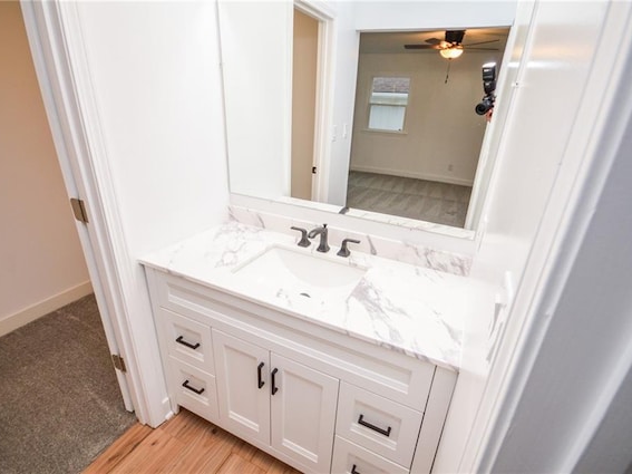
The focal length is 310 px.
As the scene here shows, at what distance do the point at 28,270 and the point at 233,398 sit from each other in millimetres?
1743

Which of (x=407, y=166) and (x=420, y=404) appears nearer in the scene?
(x=420, y=404)

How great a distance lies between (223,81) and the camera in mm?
1447

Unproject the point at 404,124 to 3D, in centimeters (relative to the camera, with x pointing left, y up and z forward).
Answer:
(-37, 47, 126)

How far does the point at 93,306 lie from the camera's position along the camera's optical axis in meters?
2.26

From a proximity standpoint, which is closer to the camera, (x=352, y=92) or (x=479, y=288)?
(x=479, y=288)

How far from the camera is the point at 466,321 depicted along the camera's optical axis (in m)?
0.85

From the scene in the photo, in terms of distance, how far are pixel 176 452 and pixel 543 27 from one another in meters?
1.84

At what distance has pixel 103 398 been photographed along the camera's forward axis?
1.58 metres

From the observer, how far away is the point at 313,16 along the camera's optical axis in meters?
1.35

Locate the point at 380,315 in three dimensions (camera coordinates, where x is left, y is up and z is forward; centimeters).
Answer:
(-20, -24, 93)

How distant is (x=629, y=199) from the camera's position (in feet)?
0.74

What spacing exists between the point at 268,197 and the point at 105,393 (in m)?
1.29

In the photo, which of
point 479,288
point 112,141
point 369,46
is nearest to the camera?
point 479,288

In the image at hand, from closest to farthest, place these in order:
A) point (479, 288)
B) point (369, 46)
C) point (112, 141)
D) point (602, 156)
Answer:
point (602, 156), point (479, 288), point (112, 141), point (369, 46)

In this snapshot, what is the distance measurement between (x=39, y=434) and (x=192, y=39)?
183 centimetres

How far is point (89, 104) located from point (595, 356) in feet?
4.10

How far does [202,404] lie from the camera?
1.39 metres

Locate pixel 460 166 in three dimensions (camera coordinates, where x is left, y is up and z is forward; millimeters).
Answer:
(-573, 276, 1181)

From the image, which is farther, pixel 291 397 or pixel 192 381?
pixel 192 381

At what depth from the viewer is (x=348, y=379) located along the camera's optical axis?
3.10 ft

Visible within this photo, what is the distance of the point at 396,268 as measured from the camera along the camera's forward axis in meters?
1.24

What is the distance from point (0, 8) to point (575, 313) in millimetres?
2630
